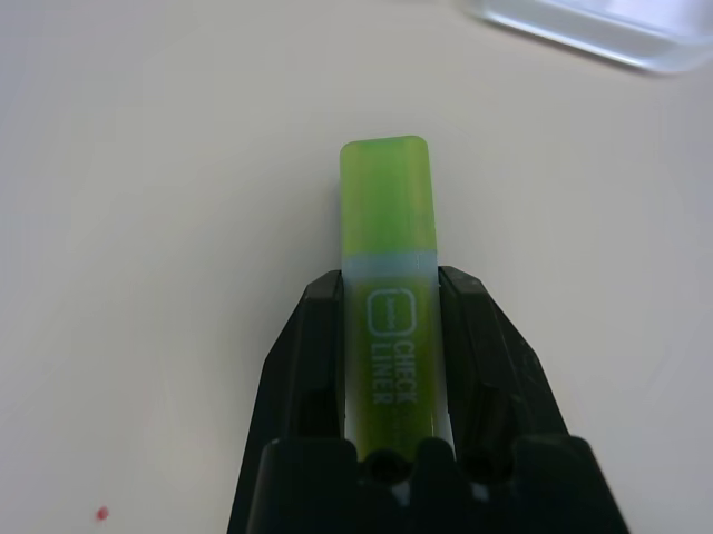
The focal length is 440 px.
From the viewpoint of this shot, is pixel (x=579, y=200) under 400 millimeters away?
A) No B) Yes
Answer:
B
How far from the camera would you say the light-green highlighter at (x=386, y=221) is?
A) 110 millimeters B) 56 millimeters
Answer:
A
Can you estimate how far the light-green highlighter at (x=386, y=221) is from pixel (x=220, y=231)?
A) 84 millimeters B) 23 millimeters C) 44 millimeters
Answer:
A
If you measured straight from pixel (x=475, y=48) to pixel (x=579, y=200) with a ruler, what would you get?
A) 38 millimeters B) 20 millimeters C) 131 millimeters D) 70 millimeters
Answer:
D
